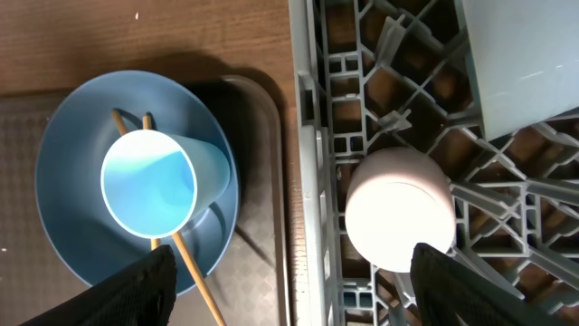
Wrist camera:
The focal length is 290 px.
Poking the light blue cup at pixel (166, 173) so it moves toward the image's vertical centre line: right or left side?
left
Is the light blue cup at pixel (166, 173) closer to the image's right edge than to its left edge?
no
